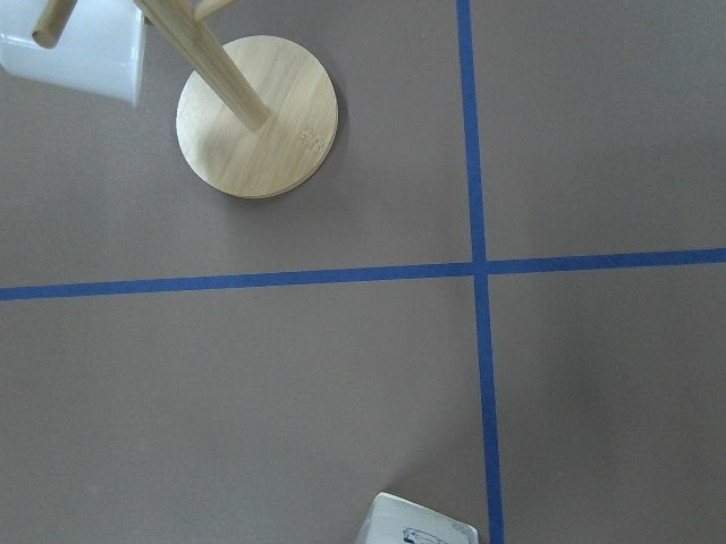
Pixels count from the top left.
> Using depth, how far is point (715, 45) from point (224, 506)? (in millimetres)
491
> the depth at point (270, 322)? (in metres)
0.398
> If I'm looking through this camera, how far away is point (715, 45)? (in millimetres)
379
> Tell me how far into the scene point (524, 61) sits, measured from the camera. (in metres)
0.395
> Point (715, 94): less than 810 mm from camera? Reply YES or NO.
YES
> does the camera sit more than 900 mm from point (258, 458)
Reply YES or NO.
NO
